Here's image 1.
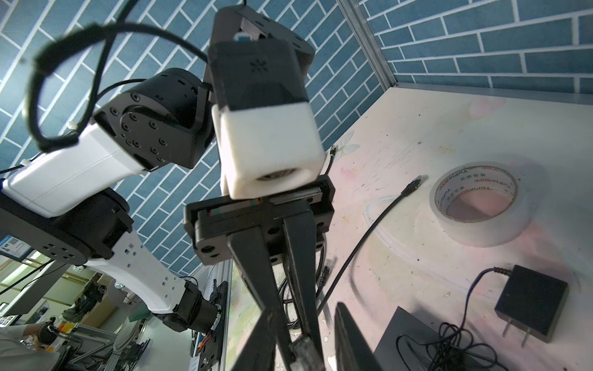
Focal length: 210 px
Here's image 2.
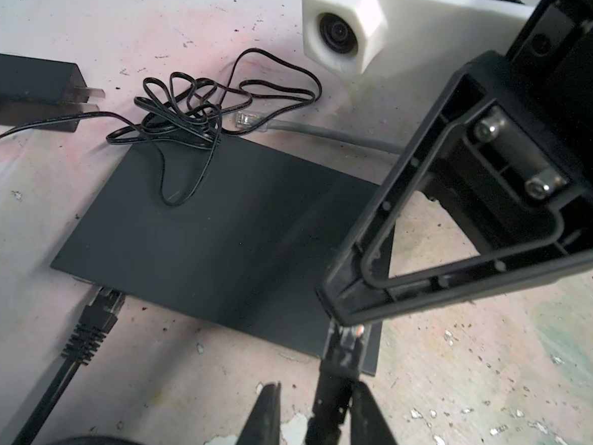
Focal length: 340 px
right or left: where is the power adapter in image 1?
Right.
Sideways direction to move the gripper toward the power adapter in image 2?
Left.
